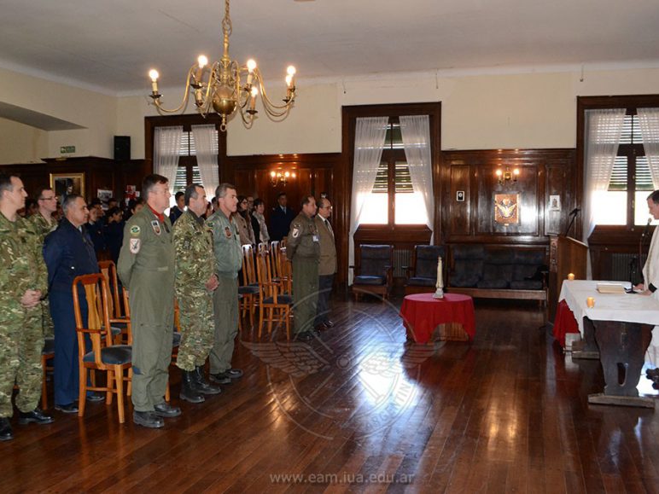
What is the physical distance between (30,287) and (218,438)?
162cm

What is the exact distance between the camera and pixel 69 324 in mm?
4602

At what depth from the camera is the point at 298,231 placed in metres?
7.08

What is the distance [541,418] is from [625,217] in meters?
7.47

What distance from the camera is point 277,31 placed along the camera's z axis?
853 centimetres

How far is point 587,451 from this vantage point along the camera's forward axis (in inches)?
149

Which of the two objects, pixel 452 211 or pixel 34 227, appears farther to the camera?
pixel 452 211

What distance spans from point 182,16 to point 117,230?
373 centimetres

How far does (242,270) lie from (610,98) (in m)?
6.95

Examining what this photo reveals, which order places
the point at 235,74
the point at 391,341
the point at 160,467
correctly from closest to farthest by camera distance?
the point at 160,467
the point at 235,74
the point at 391,341

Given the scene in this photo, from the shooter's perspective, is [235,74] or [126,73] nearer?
[235,74]

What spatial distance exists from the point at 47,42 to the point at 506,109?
24.6 ft

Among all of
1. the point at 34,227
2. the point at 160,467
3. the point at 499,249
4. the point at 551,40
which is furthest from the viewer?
the point at 499,249

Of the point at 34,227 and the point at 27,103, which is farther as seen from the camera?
the point at 27,103

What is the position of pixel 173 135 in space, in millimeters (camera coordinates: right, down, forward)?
(-3238, -2326, 12862)

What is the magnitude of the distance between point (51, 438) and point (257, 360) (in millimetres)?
2378

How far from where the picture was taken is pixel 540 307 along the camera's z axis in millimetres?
9642

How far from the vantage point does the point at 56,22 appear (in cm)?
821

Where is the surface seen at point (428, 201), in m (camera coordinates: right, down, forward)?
(1.84, -0.84, 11.34)

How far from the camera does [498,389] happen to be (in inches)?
204

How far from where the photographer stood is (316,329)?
7.71 meters

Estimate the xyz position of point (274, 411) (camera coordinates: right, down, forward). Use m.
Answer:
(-0.41, 1.24, 4.64)

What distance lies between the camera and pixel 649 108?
10.4m
